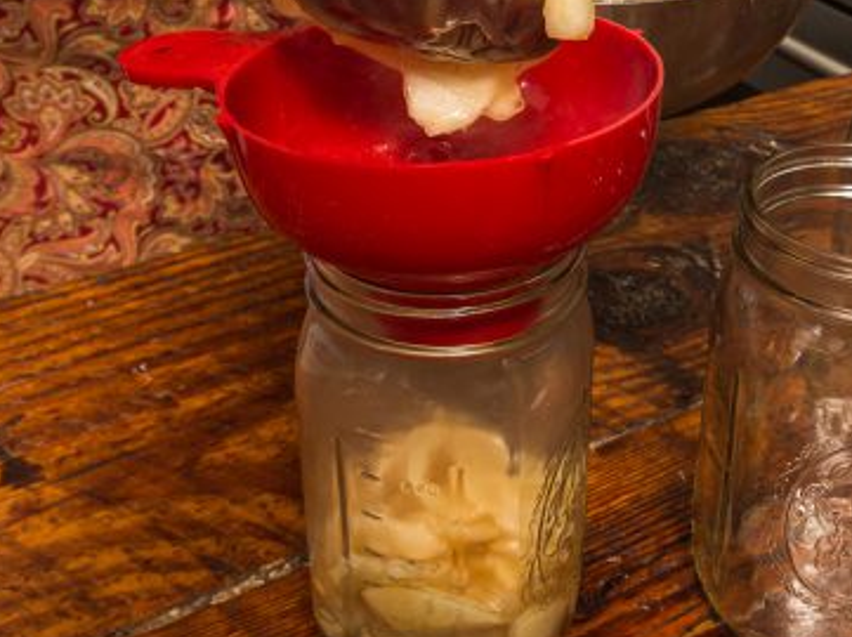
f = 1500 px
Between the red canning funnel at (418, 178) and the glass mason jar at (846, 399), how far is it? 23.7 cm
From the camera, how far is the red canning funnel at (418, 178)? 39.9 cm
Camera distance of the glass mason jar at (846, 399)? 56.7 cm
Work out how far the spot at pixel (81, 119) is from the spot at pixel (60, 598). 48.4 cm
